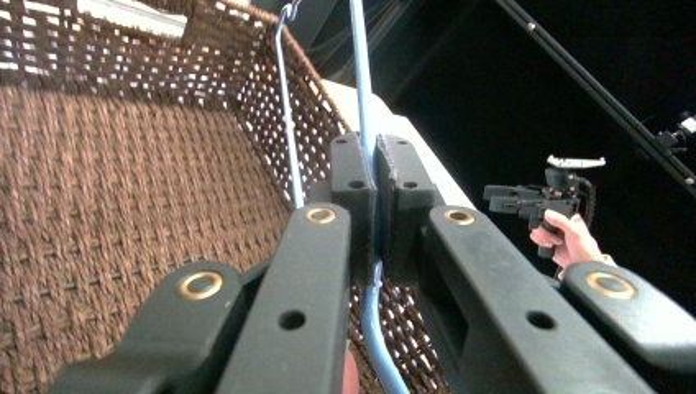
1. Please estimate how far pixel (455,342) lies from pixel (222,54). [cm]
about 38.1 cm
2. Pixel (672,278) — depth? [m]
about 1.058 m
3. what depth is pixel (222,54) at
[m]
about 0.372 m
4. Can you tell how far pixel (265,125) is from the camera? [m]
about 0.398 m
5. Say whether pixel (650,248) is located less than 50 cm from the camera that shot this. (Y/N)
N
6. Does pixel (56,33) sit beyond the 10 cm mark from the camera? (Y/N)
Y
